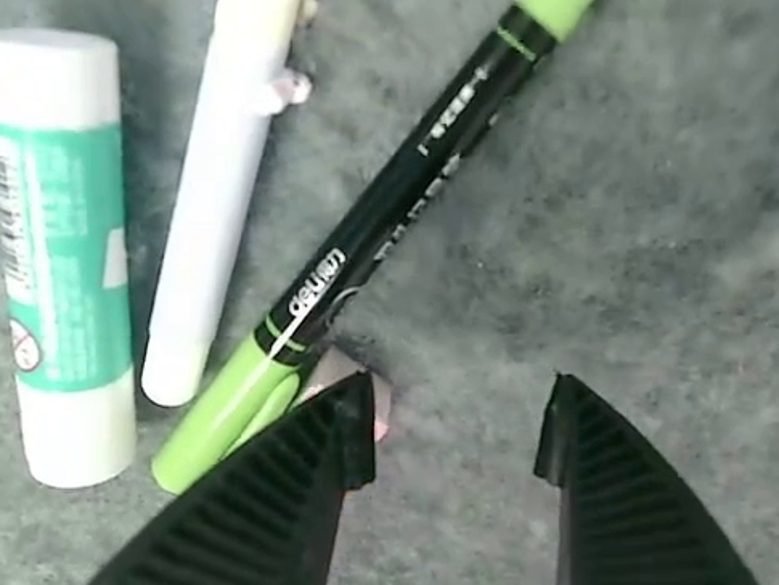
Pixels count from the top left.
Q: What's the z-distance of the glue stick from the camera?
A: 12.5 cm
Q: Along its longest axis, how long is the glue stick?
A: 8.6 cm
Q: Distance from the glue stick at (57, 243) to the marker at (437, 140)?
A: 6.8 cm
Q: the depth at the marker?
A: 12.6 cm
